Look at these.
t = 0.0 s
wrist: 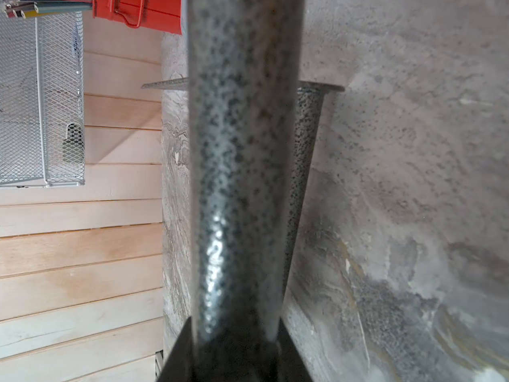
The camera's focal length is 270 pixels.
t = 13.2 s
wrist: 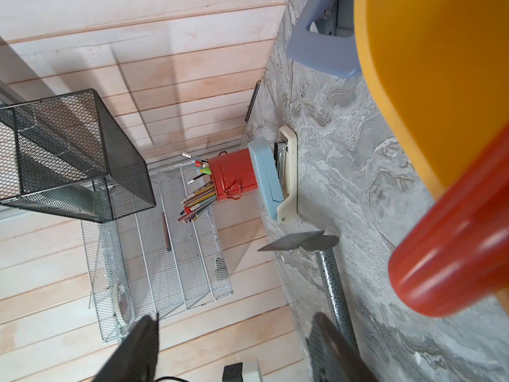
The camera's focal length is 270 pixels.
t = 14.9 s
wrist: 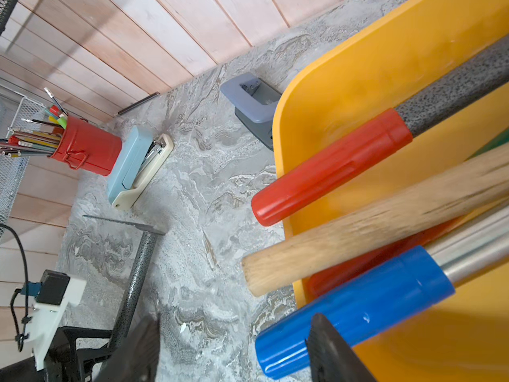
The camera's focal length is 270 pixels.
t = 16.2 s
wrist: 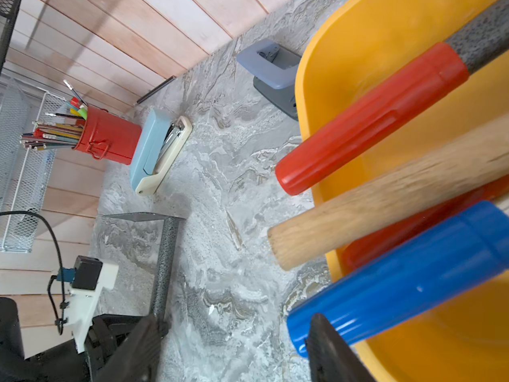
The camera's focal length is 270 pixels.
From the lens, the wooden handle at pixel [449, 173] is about 129 millimeters away.
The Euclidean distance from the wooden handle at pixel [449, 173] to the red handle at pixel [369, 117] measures 46 millimeters.
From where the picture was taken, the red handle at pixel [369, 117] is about 154 millimeters away.
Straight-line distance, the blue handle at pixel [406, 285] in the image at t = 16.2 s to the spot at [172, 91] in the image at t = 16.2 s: 527 millimeters.
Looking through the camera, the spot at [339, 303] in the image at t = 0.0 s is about 161 millimeters away.
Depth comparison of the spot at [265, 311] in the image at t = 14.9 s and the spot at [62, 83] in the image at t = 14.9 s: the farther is the spot at [62, 83] in the image at t = 14.9 s.
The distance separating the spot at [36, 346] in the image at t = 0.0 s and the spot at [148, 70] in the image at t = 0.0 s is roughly 537 millimeters.
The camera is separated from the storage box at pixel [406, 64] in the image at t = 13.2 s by 119 millimeters.
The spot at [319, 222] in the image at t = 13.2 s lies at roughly 412 millimeters from the camera.
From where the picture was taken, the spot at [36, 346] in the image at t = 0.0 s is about 491 millimeters away.
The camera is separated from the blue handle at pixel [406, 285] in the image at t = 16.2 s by 126 millimeters.
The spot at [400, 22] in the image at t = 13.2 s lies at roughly 117 millimeters from the camera.
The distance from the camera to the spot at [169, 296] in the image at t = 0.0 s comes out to 498 millimeters.
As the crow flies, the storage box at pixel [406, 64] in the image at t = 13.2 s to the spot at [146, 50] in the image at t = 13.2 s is 359 millimeters.
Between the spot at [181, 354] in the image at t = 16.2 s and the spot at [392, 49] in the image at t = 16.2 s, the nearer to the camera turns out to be the spot at [392, 49] in the image at t = 16.2 s.
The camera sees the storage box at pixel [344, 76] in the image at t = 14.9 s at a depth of 244 millimeters.
